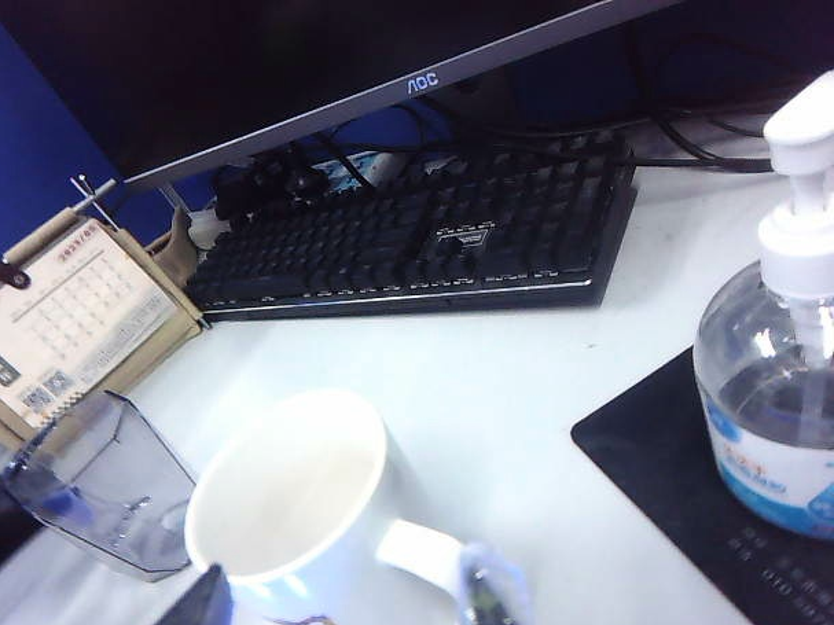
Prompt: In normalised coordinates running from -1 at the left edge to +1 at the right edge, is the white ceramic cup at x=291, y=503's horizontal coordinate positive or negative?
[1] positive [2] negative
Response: 2

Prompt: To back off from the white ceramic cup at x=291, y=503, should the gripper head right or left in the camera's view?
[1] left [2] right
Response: 2

